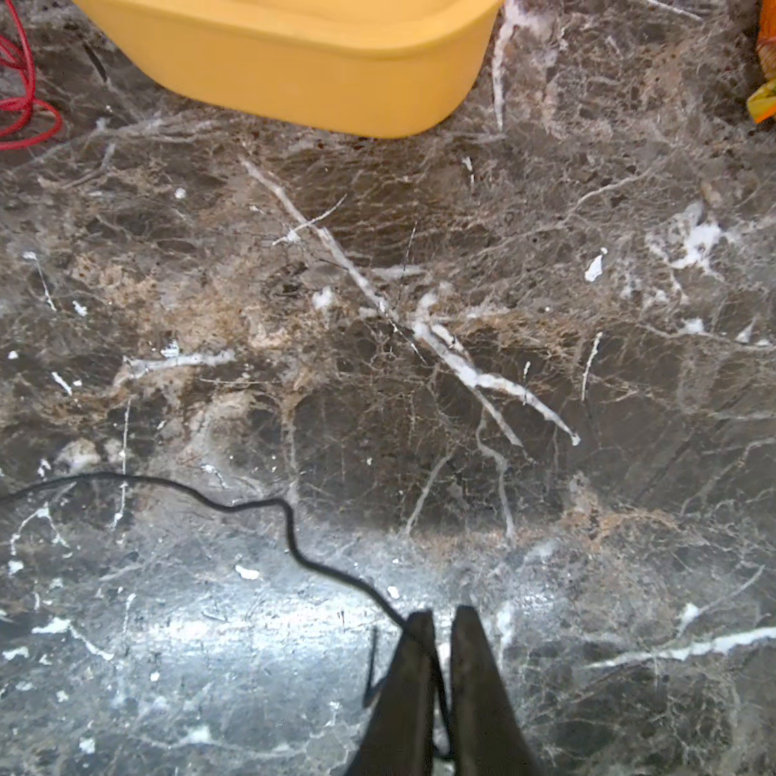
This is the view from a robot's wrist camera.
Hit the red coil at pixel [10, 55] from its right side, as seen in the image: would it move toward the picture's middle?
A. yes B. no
B.
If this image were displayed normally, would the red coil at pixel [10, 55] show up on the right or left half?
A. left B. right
A.
